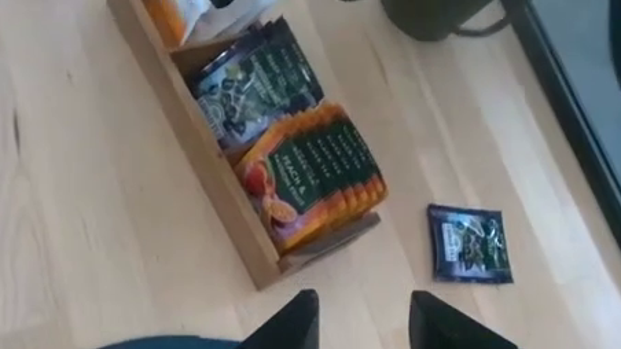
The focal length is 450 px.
fingertip approach offset of the dark sachet @ [469, 242] (cm)	25.6
TCP lateral offset to the dark sachet @ [469, 242] (cm; use signs: + is right)	10.9
